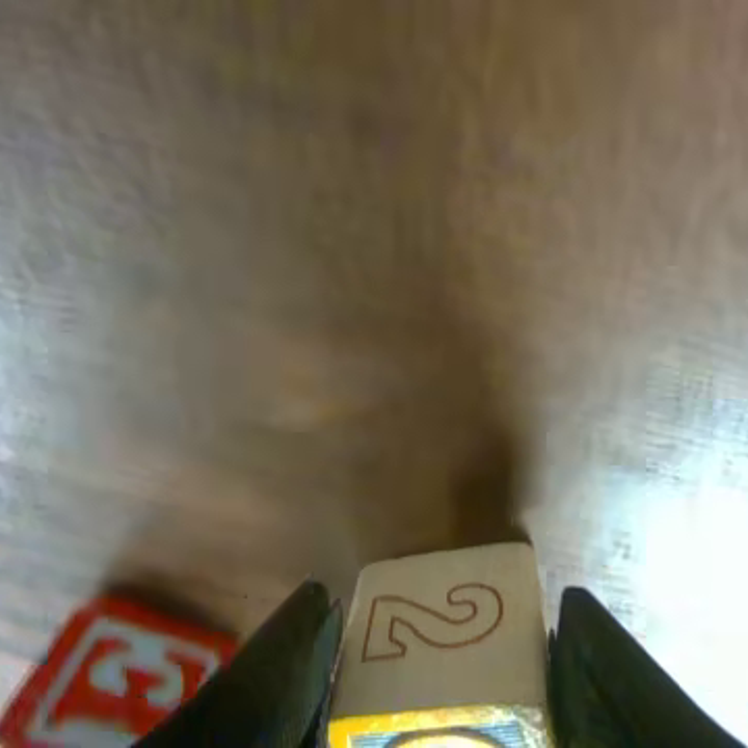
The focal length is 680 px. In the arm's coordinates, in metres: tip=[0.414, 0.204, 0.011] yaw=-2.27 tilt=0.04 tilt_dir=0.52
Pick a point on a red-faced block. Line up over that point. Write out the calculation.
Red-faced block: at (129, 657)
Where the gripper would land: (439, 619)
Error right in the picture ≈ -0.054 m
Error up in the picture ≈ -0.022 m
Picture right, in the arm's axes = (cos(yaw), sin(yaw)) = (cos(-2.27), sin(-2.27)) = (-0.644, -0.765)
Picture up, in the arm's axes = (-sin(yaw), cos(yaw)) = (0.765, -0.644)
Move = error right × picture right + error up × picture up = -0.054 × (-0.644, -0.765) + (-0.022) × (0.765, -0.644) = (0.018, 0.055) m
Target = tip + move = (0.414, 0.204) + (0.018, 0.055) = (0.432, 0.259) m
Distance to move = √(0.018² + 0.055²) = 0.058 m
Lined up to begin with (within 0.02 m)? 0.058 ≥ 0.02, so no
